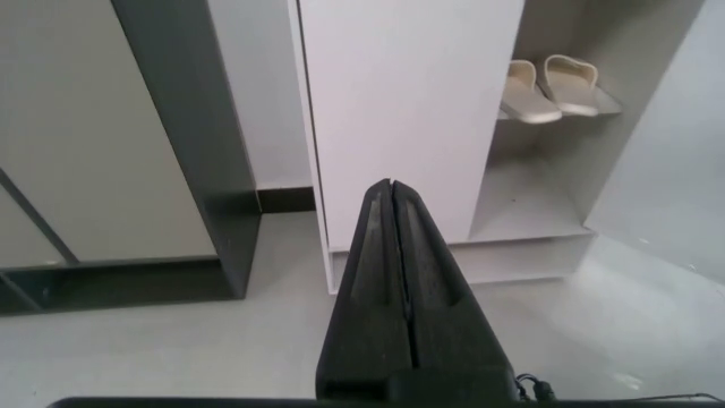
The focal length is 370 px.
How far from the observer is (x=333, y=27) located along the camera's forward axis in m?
0.37

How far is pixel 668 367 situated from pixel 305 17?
73.3cm

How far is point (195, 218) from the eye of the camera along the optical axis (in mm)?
527

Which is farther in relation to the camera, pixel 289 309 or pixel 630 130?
pixel 289 309

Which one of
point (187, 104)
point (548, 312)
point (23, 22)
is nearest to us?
point (23, 22)

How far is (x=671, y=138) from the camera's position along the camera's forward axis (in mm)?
468

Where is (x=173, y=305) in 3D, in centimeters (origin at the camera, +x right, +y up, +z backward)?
(-33.8, -17.3, -66.0)

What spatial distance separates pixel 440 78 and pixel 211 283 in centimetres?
51.9

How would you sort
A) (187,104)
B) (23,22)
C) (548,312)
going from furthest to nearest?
(548,312)
(187,104)
(23,22)

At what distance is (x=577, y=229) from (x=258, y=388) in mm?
564

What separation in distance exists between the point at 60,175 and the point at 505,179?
0.69 meters

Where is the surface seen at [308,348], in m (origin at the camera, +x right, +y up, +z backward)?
(-0.088, -0.227, -0.602)

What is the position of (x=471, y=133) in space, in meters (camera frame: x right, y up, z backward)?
(0.135, 0.094, -0.458)

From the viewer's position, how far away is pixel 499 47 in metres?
0.39

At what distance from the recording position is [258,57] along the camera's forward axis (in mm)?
630

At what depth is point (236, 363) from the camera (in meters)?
0.58

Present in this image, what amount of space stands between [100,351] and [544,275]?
0.77 metres

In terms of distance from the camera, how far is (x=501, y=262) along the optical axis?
0.67m

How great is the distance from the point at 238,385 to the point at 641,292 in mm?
716

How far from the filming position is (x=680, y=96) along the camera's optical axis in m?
0.44

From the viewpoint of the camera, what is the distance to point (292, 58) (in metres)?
0.63

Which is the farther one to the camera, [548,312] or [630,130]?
[548,312]

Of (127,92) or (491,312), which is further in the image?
(491,312)
